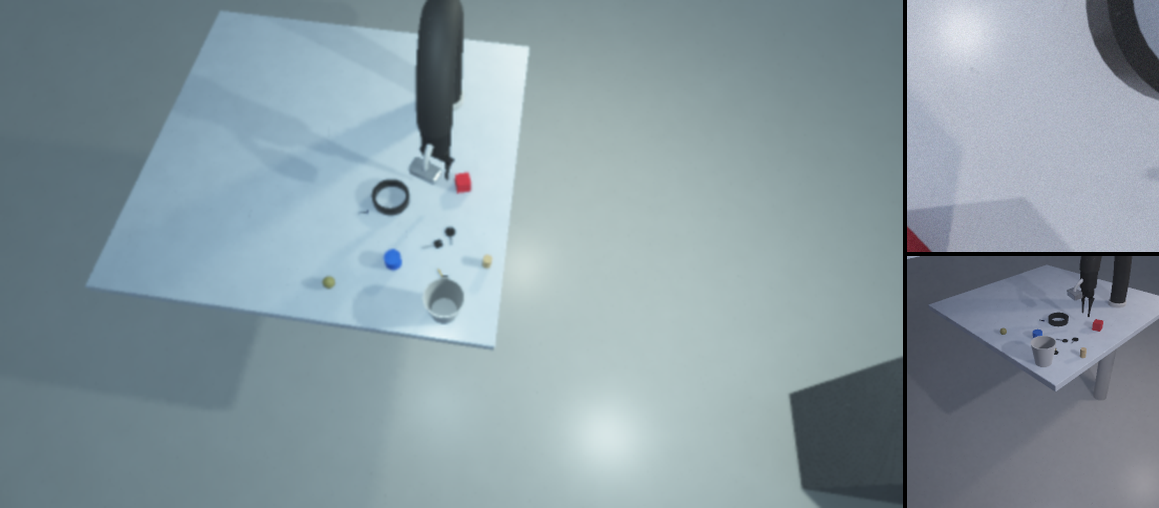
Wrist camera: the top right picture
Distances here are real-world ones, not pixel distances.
straight-line distance the spot at pixel x=1027, y=177 to the spot at pixel x=965, y=31:
73 mm
straight-line distance the spot at pixel x=1123, y=172 to the spot at pixel x=987, y=171:
63 mm
which nearer the spot at pixel x=1123, y=172 vs the spot at pixel x=965, y=31:
the spot at pixel x=965, y=31
camera-to-spot at pixel x=1027, y=177 distance:
155 mm
the spot at pixel x=987, y=171 depth (from camera):
152 mm
